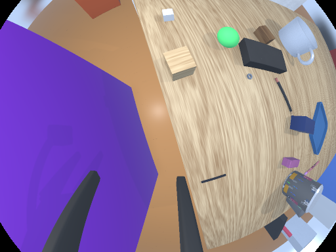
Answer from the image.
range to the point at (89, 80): 367 mm
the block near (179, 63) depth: 145 mm
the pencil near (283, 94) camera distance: 164 mm
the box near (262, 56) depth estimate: 142 mm
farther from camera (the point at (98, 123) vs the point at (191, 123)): the point at (98, 123)
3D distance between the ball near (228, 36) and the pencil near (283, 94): 170 mm
